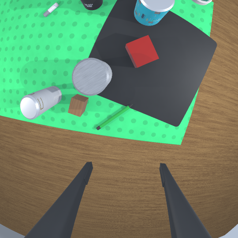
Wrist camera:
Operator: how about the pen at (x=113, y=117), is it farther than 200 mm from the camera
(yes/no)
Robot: Yes
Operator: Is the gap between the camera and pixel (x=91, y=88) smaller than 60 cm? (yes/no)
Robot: Yes
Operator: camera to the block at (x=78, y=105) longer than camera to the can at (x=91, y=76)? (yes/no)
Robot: Yes
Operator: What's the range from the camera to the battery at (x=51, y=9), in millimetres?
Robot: ~273 mm
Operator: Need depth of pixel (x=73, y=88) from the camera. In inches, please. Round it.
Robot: ~14 in
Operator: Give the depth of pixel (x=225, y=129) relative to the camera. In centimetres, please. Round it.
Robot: ~115 cm
